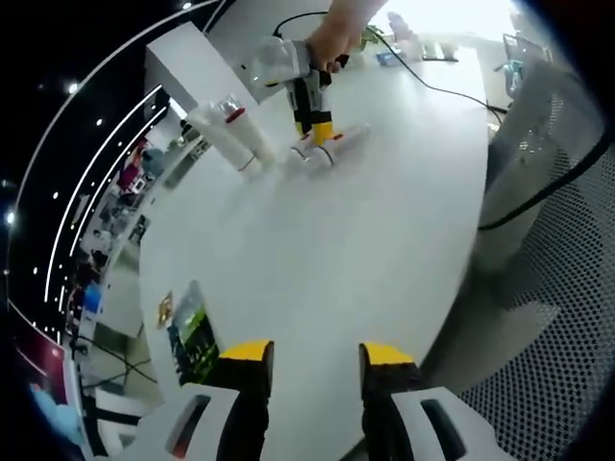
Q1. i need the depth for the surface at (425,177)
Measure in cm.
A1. 19.1 cm

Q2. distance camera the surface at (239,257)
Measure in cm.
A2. 26.0 cm

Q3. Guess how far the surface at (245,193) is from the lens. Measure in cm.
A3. 34.9 cm

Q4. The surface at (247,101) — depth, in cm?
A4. 206.5 cm

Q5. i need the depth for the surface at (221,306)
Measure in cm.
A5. 23.0 cm

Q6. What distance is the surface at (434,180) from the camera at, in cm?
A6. 18.4 cm

